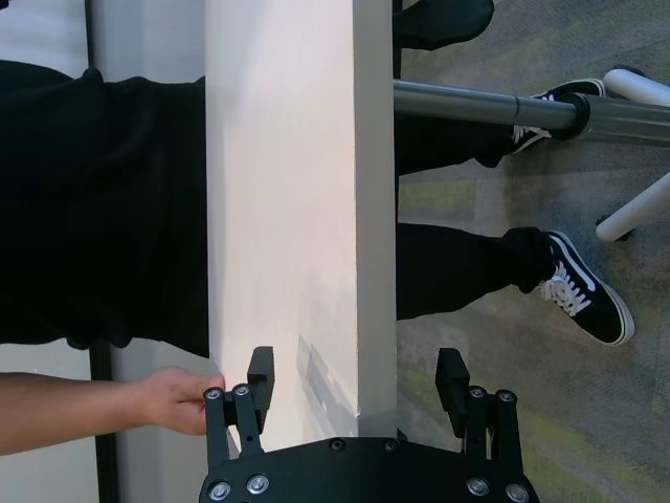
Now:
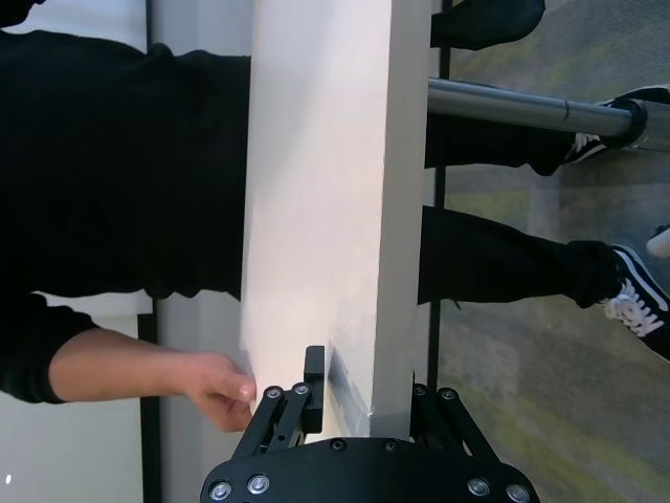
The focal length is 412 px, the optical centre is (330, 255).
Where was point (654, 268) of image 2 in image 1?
[585, 251]
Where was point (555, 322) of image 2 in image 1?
[500, 305]
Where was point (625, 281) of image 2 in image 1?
[558, 263]
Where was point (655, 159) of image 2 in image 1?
[584, 149]
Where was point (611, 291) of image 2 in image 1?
[547, 274]
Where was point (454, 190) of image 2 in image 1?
[408, 180]
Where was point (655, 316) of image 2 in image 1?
[584, 296]
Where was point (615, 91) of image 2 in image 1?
[548, 84]
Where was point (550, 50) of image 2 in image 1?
[492, 43]
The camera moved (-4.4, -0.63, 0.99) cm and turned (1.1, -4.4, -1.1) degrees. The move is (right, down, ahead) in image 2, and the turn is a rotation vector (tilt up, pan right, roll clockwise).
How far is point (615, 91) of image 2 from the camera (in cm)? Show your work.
Same point in image 1: (548, 84)
Lens distortion: small
Without the rotation = (548, 84) rotated by (-1.1, 4.4, 1.1) degrees = (592, 90)
Disparity in x = 592 - 615 = -23 px
Pixels from centre = 592 - 330 = 262 px
Depth = (focal length * move right - pixels from centre * move ahead) / disparity = (412 * (-4.4) - 262 * 0.99) / (-23) = (-1812.8 - 259.38) / (-23) = -2072.18 / (-23) = 90.1 cm
